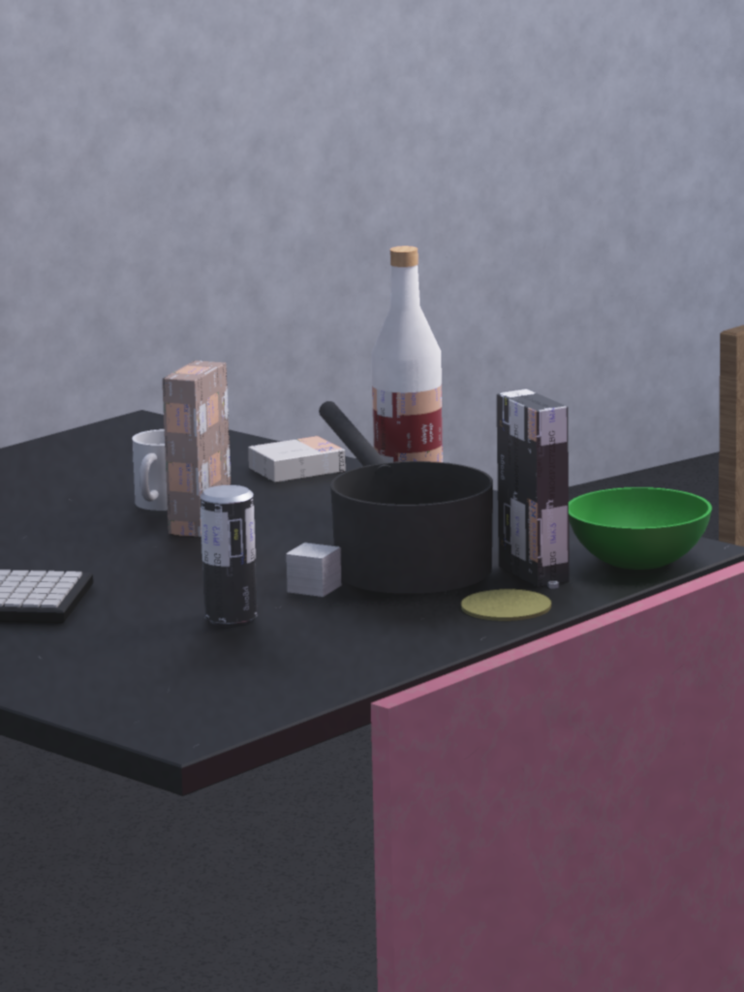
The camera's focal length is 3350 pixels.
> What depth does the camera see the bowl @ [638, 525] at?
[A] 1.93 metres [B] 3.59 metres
[B]
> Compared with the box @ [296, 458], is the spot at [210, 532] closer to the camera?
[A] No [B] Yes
[B]
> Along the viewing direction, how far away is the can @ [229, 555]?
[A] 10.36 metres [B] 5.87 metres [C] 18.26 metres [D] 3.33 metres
[D]
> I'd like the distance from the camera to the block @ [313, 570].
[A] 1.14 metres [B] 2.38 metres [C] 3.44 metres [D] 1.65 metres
[C]
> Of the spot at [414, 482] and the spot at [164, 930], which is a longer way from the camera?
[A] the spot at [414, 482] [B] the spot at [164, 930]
[B]
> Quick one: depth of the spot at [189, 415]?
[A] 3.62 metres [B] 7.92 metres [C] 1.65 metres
[A]
